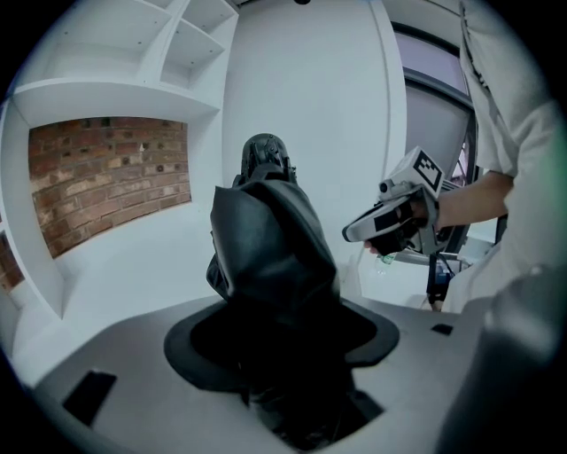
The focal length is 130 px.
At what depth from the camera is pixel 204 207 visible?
2.117ft

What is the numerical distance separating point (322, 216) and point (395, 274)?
677 millimetres

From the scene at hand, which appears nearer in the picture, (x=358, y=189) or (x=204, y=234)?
(x=204, y=234)

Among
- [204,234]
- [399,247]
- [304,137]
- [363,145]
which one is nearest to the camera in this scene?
[399,247]

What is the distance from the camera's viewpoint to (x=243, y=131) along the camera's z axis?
75.2 cm

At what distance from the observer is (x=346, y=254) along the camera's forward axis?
31.33 inches

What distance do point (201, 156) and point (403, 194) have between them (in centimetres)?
75.1

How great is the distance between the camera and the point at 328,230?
79.0 cm

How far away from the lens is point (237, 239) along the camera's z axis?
7.1 cm

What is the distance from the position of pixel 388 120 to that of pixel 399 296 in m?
1.10

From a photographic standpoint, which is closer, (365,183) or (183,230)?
(183,230)

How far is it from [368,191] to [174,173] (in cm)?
107.8

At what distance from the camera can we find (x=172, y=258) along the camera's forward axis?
343 millimetres

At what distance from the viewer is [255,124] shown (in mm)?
712

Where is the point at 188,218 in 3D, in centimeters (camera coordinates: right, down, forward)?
(-49.3, -4.0, 60.5)

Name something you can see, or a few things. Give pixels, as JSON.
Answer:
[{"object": "umbrella", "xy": [271, 248]}, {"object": "brick wall", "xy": [106, 176]}]

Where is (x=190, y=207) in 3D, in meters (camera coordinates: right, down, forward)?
(-0.506, -0.100, 0.641)

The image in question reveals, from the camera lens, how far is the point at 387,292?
0.72 m
